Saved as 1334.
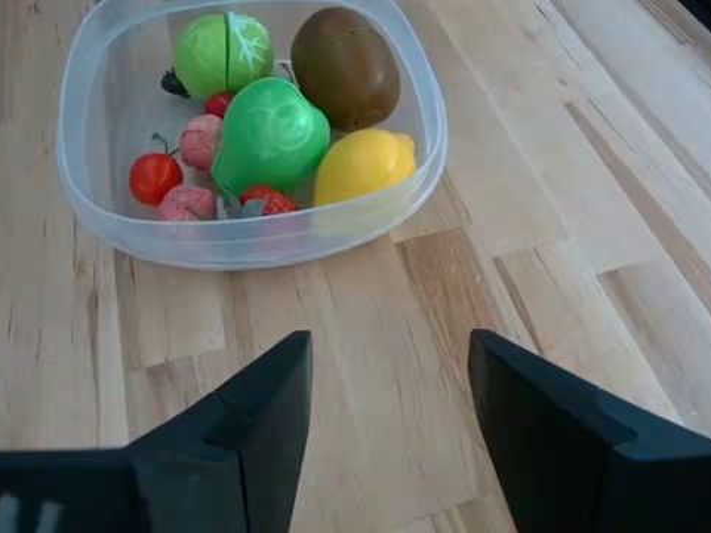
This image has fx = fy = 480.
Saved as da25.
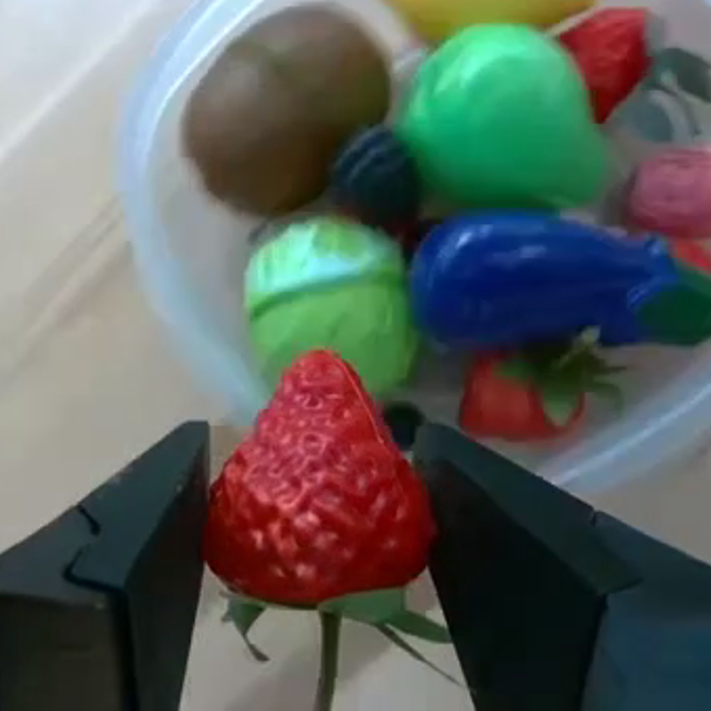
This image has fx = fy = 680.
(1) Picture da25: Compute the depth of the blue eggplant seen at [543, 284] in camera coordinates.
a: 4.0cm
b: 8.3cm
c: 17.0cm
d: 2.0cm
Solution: c
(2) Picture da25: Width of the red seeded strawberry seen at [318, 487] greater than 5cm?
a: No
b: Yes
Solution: a
